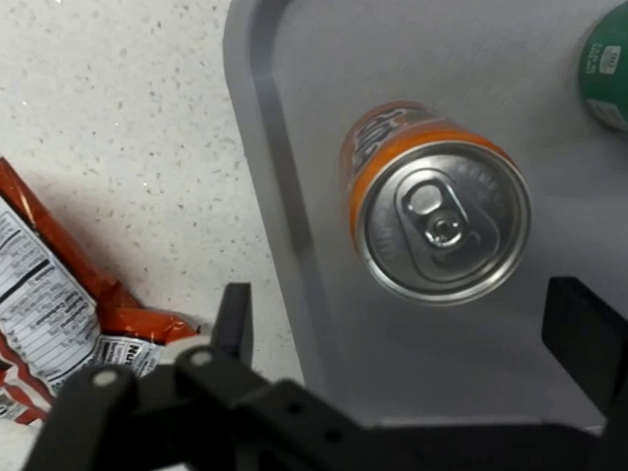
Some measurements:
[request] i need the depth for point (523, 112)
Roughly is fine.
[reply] 27 cm
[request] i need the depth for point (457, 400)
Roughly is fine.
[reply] 31 cm
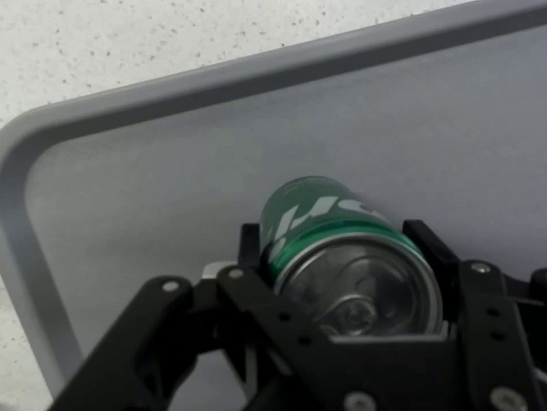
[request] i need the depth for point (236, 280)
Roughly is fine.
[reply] 12 cm
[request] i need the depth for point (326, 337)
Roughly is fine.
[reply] 9 cm
